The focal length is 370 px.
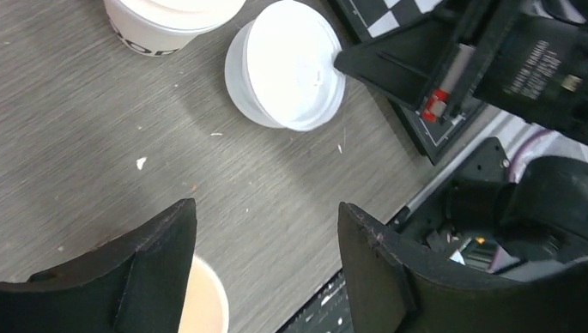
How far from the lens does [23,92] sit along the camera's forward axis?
24.5cm

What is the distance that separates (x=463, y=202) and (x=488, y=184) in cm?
3.0

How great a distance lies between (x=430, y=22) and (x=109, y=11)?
20.7 cm

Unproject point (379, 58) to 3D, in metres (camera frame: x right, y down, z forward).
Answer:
(0.062, -0.078, 0.271)

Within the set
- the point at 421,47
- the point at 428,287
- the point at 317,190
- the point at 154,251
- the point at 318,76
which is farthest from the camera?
the point at 317,190

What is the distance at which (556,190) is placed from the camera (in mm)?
315

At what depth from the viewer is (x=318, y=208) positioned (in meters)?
0.356

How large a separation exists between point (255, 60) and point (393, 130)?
20.1 cm

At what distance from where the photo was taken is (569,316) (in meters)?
0.038

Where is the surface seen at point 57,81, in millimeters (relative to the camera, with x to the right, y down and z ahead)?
(-169, -61, 254)

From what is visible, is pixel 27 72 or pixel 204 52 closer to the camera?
pixel 27 72

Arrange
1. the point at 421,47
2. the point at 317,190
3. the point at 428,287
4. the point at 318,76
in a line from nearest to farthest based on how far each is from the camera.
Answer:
the point at 428,287 < the point at 421,47 < the point at 318,76 < the point at 317,190

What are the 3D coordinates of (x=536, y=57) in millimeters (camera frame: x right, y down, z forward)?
(135, -61, 213)

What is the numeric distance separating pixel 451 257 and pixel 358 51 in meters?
0.285

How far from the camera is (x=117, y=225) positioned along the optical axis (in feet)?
0.894

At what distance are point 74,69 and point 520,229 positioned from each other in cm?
38.4

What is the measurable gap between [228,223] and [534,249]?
258mm

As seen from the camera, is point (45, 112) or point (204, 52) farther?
point (204, 52)

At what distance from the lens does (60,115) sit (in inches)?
10.05

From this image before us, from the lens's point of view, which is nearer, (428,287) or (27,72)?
(428,287)

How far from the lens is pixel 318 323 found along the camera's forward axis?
354 millimetres

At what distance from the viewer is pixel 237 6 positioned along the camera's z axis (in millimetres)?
204

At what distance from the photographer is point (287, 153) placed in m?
0.341
